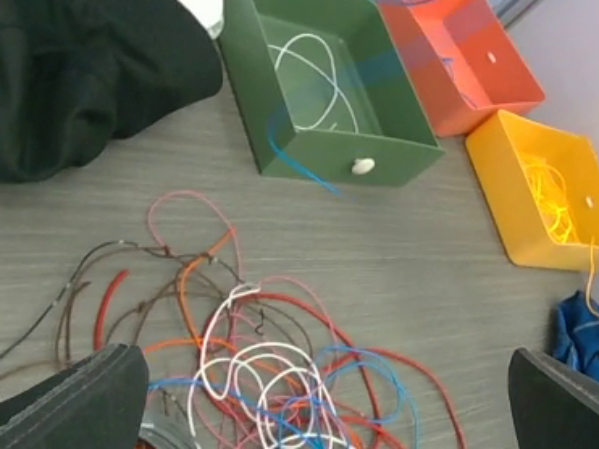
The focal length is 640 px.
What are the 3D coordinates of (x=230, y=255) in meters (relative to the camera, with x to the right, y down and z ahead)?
(-0.052, 0.025, 0.486)

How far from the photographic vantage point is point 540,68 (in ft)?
3.055

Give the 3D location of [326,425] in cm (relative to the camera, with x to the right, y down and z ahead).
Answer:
(1.9, 14.3, 44.1)

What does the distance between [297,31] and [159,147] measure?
0.257 meters

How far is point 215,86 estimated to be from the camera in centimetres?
50.3

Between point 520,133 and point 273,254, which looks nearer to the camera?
point 273,254

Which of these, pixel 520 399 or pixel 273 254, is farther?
pixel 273 254

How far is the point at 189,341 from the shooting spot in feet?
1.377

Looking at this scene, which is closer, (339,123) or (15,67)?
(15,67)

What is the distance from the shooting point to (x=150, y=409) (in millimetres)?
387

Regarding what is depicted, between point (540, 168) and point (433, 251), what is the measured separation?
0.314 metres

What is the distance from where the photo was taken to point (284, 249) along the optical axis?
0.521m

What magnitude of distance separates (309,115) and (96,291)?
0.298 m

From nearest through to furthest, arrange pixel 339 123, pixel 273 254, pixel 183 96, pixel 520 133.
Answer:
pixel 183 96
pixel 273 254
pixel 339 123
pixel 520 133

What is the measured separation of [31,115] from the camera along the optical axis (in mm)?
370

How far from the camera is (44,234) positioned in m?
0.408

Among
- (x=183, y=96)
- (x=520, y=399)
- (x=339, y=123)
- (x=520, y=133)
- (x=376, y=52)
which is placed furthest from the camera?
(x=520, y=133)

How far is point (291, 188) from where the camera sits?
56.2cm

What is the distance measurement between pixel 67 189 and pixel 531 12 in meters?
0.774

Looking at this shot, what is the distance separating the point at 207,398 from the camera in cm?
41.4

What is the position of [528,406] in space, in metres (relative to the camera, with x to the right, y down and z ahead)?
(0.049, 0.038, 0.128)

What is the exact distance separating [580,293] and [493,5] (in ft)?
1.600

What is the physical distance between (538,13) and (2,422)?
3.262 ft
